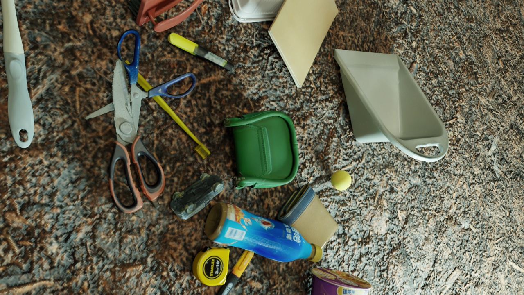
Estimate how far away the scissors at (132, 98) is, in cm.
55.0
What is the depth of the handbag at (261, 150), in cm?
63.8
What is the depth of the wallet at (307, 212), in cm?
70.8
